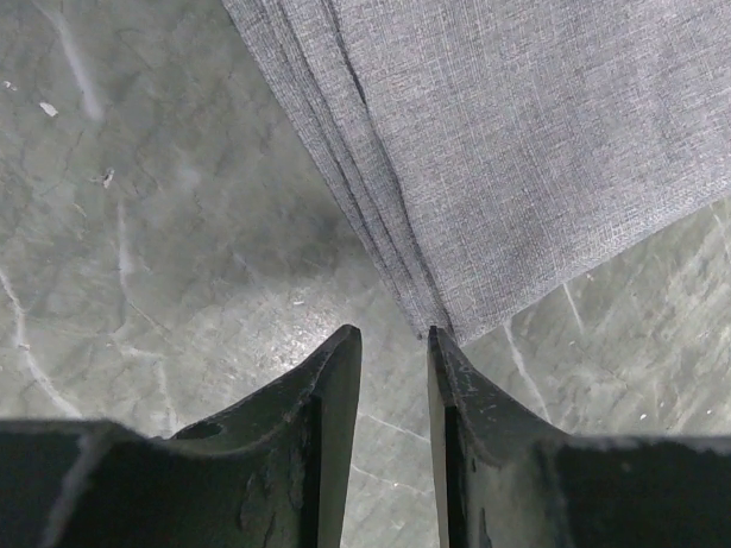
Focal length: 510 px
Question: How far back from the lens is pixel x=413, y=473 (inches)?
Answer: 8.3 in.

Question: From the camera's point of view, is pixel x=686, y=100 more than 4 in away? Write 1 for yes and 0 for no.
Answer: 1

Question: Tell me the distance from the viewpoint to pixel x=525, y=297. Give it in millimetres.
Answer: Pixel x=525, y=297 sits about 164 mm away.

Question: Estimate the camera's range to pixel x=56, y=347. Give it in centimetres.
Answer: It's roughly 15.9 cm from the lens.

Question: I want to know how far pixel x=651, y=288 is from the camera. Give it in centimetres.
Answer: 20.9 cm, roughly.

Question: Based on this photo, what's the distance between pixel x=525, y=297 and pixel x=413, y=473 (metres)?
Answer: Looks like 0.095 m.

